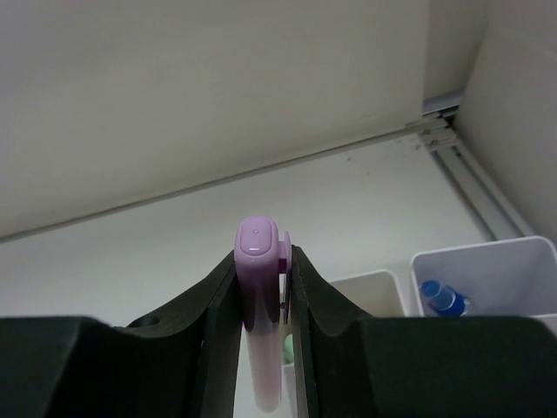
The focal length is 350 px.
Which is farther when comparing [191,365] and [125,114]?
[125,114]

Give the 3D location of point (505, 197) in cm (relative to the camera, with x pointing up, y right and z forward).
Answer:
(1.9, 29.7, 44.9)

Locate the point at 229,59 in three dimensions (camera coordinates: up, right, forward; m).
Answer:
(0.201, -0.067, 0.453)

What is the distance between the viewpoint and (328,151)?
565 mm

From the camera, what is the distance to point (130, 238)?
54.8 centimetres

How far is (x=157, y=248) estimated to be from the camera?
0.52 metres

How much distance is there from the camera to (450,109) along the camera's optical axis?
1.902 ft

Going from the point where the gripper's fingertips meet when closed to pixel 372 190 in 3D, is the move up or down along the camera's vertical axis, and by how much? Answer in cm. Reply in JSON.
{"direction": "up", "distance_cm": 4.9}

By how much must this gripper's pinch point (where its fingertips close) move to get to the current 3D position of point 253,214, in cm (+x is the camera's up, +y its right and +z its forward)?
(1.4, -3.4, 36.2)

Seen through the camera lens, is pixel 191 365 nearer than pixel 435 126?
Yes

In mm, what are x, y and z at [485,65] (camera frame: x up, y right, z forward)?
(208, 292, 485)

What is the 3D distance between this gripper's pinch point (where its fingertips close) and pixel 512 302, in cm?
23.9

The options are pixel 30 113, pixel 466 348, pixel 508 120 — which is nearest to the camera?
pixel 466 348

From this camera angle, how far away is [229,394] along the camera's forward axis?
0.10 metres

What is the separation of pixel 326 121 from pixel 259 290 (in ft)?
1.52

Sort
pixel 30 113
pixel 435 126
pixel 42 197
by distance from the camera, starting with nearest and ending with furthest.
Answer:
pixel 30 113 < pixel 435 126 < pixel 42 197

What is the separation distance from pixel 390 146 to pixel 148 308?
0.42 m

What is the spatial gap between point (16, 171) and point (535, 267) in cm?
69.2

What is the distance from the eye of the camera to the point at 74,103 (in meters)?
0.47

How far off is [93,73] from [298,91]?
0.910 ft

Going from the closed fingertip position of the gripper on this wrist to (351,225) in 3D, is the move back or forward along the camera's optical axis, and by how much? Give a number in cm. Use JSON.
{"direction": "forward", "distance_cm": 30.4}

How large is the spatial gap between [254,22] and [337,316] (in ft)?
1.42

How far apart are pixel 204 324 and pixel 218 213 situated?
1.524 feet

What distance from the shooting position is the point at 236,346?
0.384 feet

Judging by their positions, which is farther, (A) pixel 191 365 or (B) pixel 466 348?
(A) pixel 191 365

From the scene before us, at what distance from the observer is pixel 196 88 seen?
1.566 feet

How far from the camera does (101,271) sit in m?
0.52
